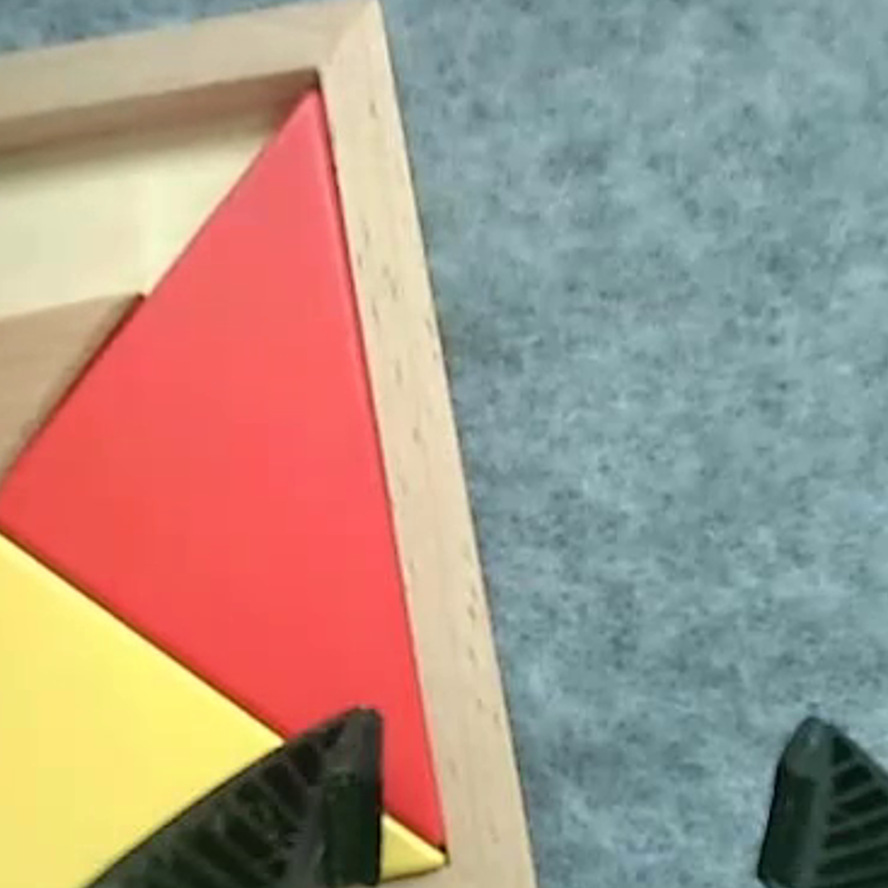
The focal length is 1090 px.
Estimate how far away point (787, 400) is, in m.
0.146
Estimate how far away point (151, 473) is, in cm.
13.5
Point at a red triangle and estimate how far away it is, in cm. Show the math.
Location: (199, 485)
Endpoints: (3, 531), (380, 468)
Apparent size = √((380 − 3)² + (531 − 468)²) = 382 px
Physical size ≈ 4.7 cm
Depth = focal length × physical size / apparent size = 1090 × 4.7 / 382 = 13.4 cm
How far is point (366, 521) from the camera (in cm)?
13.4
